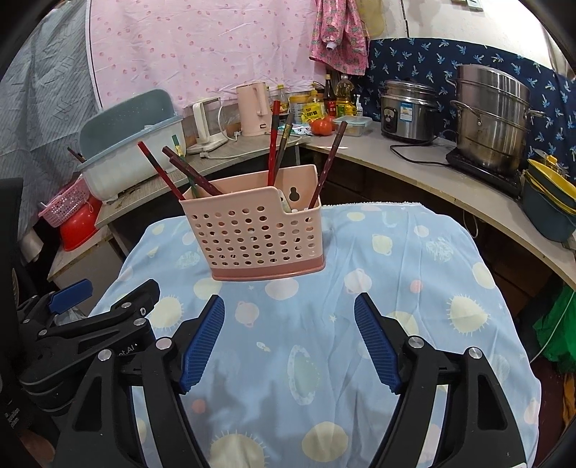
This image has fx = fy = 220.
- Which is nearer to us in this shot, the surface at (211, 140) or the surface at (368, 400)?
- the surface at (368, 400)
- Which one is farther, camera-wise: the surface at (366, 359) or the surface at (308, 178)?
- the surface at (308, 178)
- I wonder if the surface at (276, 422) is further away from the camera than the surface at (445, 375). True or false?
- true
- Estimate how far from the lens the surface at (399, 72) is.
- 0.790 m
